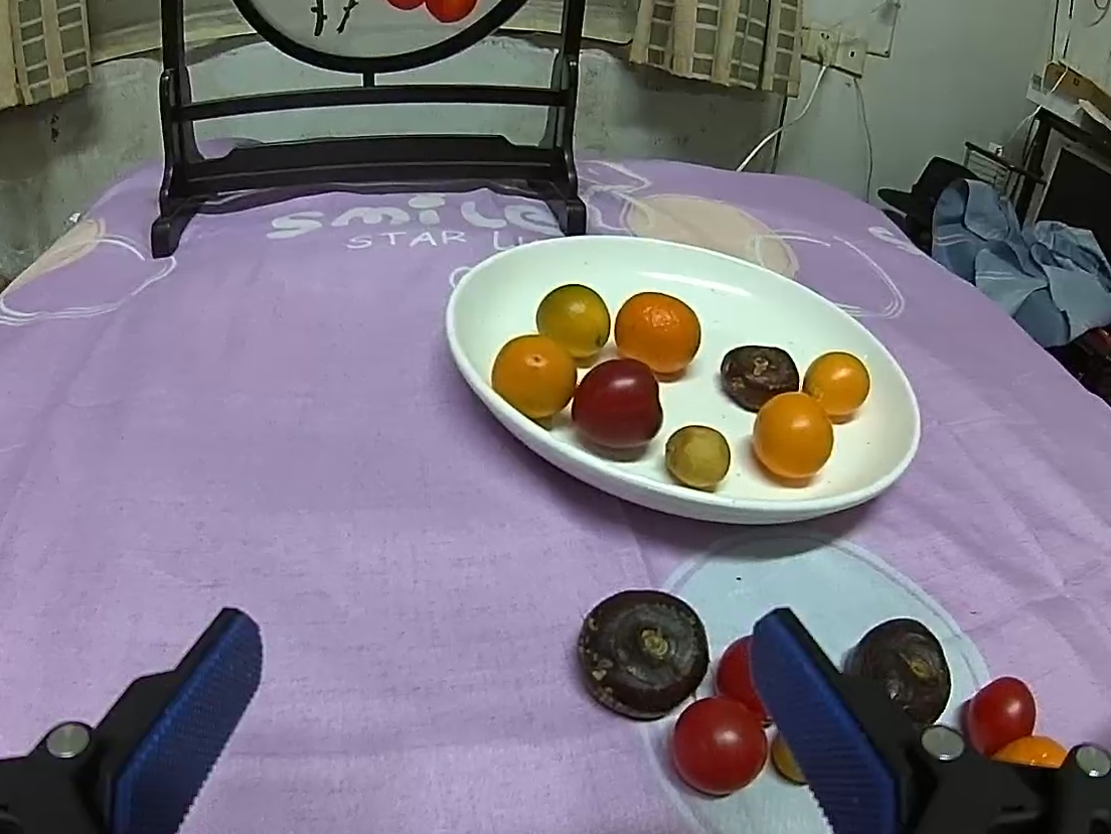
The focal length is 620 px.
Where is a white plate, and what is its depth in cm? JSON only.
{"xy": [746, 304], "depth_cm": 37.9}
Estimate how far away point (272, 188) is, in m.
0.497
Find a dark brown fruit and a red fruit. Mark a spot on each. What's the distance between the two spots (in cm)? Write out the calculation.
Dark brown fruit: at (645, 654), depth ≈ 17.7 cm
Red fruit: at (617, 395), depth ≈ 24.2 cm
Gap in the image plane ≈ 8.2 cm
Depth gap = 24.2 - 17.7 = 6.5 cm
Straight-line distance = √(gap in the image plane² + depth gap²) = √(8.2² + 6.5²) = 10.5 cm
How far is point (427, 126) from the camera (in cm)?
102.3
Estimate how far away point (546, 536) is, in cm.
23.1
